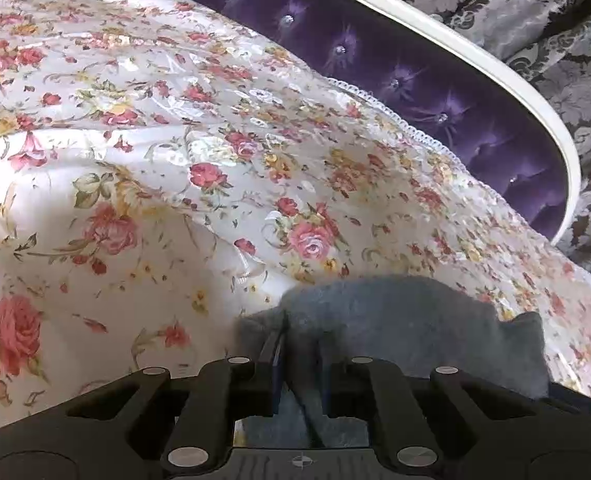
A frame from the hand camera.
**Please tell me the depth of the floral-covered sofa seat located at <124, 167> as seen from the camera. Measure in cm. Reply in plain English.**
Maybe 17.9 centimetres.

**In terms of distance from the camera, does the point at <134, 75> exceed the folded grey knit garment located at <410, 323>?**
Yes.

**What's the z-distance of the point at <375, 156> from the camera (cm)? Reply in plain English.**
37.8 centimetres from the camera.

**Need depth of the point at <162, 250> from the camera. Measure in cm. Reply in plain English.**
It's 15.5 centimetres away.

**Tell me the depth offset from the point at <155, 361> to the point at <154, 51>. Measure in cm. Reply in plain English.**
About 15.7 centimetres.

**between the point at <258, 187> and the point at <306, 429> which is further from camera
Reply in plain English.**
The point at <258, 187>.

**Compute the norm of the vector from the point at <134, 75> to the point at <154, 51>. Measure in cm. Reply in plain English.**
Around 5.5 centimetres, point to point.

